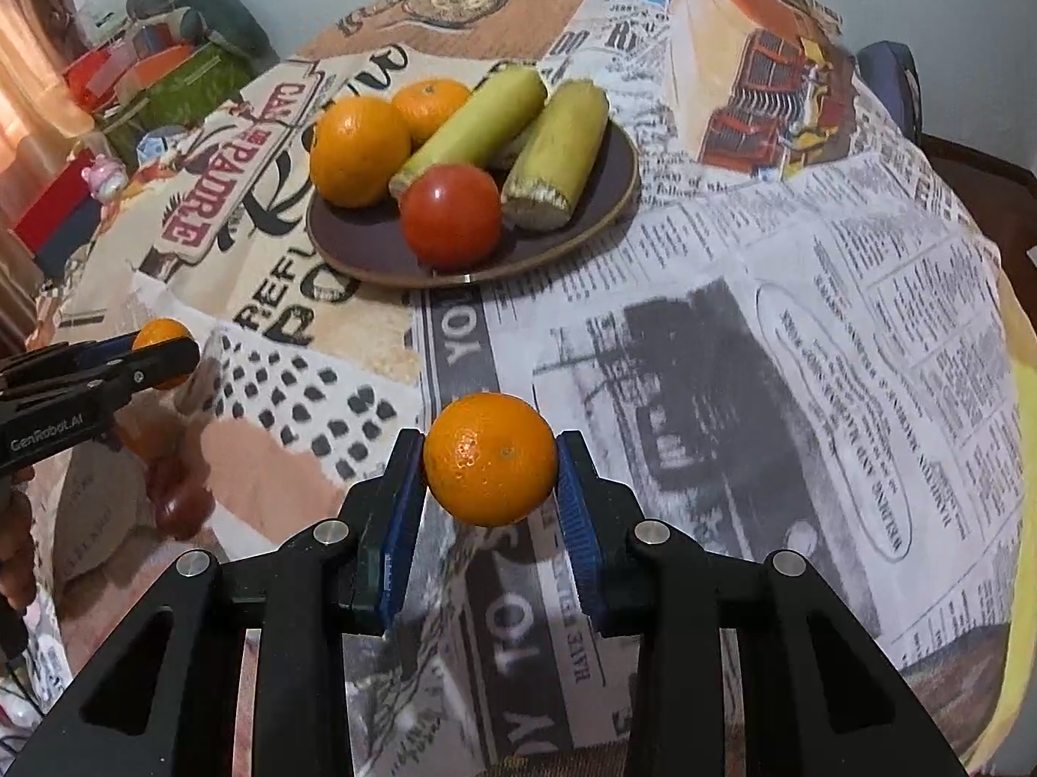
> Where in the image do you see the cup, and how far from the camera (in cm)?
no cup in view
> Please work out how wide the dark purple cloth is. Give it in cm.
no dark purple cloth in this image
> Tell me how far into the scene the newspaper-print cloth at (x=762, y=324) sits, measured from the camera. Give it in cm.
roughly 17.3cm
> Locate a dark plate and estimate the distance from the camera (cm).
(x=597, y=204), 21.8cm
